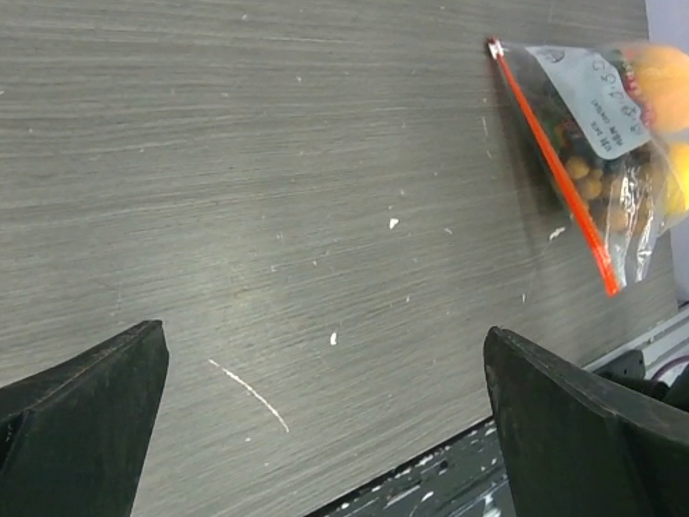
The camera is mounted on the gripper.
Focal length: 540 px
Query: I want to know how far point (32, 477) is from the camera. (Unit: millimetres) Number only.
Result: 80
Query: What's the z-distance of point (483, 405) from the camera, in millimetres? Number only.
Result: 494
Query: Check whether the distance from the camera to point (630, 495) is below 200 mm. Reply YES or NO.
Result: YES
